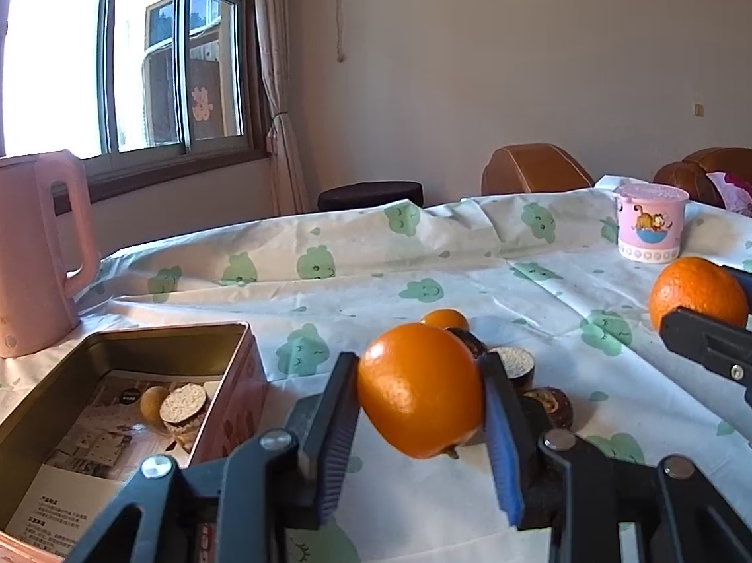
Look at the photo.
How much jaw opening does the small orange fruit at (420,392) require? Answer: ~1.3 in.
